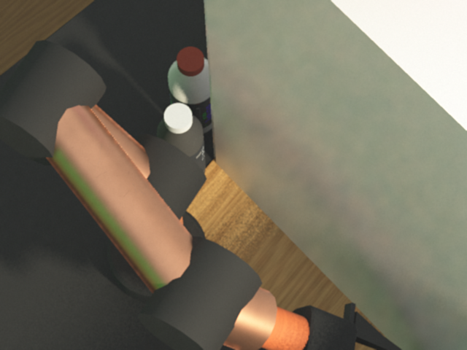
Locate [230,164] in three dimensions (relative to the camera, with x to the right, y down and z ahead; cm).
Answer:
(-0.4, -1.2, 200.9)

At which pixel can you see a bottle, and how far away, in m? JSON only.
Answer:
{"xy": [192, 84], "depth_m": 1.962}

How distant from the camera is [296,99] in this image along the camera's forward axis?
1661 millimetres

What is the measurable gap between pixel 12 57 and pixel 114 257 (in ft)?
4.019

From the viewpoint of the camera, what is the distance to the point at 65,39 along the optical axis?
212.0cm

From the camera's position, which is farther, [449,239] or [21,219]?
[21,219]

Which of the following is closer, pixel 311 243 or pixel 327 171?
pixel 327 171

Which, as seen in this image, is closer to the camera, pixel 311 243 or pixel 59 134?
pixel 59 134

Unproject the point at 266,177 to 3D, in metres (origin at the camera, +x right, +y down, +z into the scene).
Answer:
(0.036, 0.003, 1.925)

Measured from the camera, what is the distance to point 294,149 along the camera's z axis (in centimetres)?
177.5

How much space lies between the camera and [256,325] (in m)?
1.725

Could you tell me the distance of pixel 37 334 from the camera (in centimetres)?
198.5

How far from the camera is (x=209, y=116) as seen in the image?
203.7 cm

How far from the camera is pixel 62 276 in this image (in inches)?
79.13

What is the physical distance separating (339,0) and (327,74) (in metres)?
0.134

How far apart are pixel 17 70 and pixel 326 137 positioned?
31.9cm

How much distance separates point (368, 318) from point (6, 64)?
1324mm

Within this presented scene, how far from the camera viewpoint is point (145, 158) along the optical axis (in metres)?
1.795
